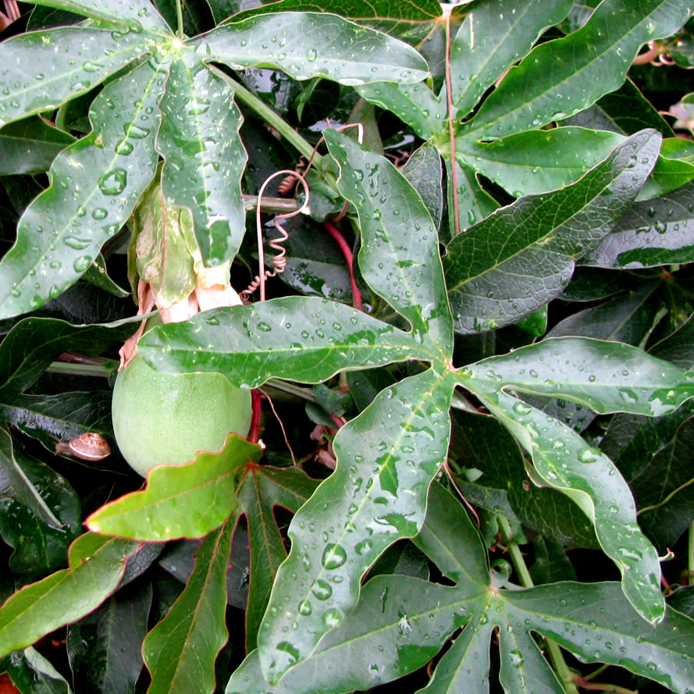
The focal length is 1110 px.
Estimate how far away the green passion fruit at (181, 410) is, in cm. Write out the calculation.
Endpoints: (111, 417), (252, 417)
Real size ≈ 4.1 cm
Apparent size = 252 - 111 = 141 px
Distance = focal length * real size / apparent size = 1110 * 4.1 / 141 = 32.3 cm
